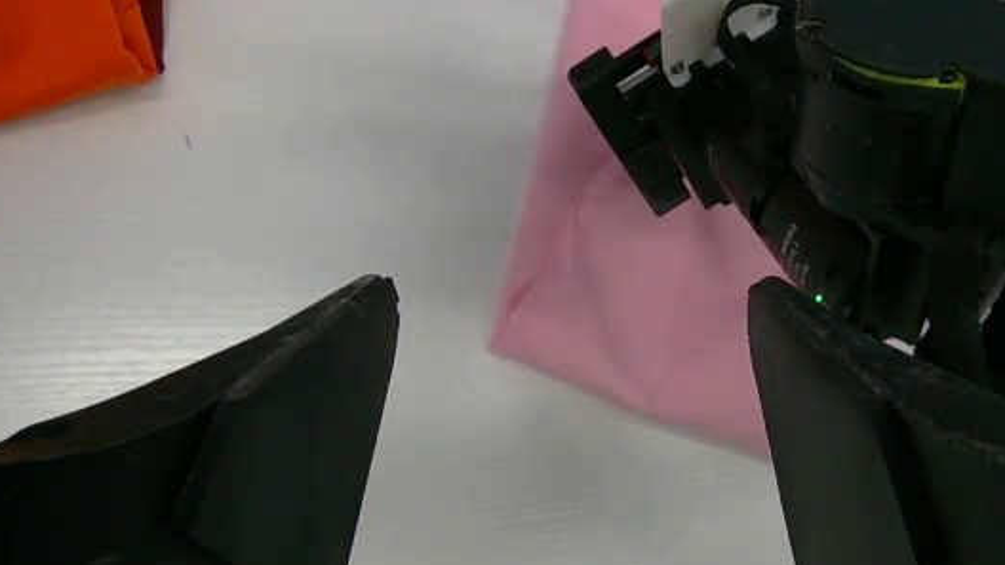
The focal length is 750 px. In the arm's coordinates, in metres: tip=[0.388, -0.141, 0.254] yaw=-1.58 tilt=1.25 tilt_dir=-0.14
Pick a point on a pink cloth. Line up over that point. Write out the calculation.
Pink cloth: at (625, 299)
Where the gripper would land: (418, 394)
Error right in the picture: about 0.105 m
Error up in the picture: about 0.053 m
Picture right, in the arm's axes = (cos(yaw), sin(yaw)) = (cos(-1.58), sin(-1.58)) = (-0.009, -1.000)
Picture up, in the arm's axes = (-sin(yaw), cos(yaw)) = (1.000, -0.009)
Move = error right * picture right + error up * picture up = 0.105 * (-0.009, -1.000) + 0.053 * (1.000, -0.009) = (0.052, -0.105) m
New position = tip + move = (0.388, -0.141) + (0.052, -0.105) = (0.440, -0.246) m
Distance to move = sqrt(0.052^2 + (-0.105)^2) = 0.117 m
Already lined up (within 0.02 m)? 0.117 >= 0.02, so no
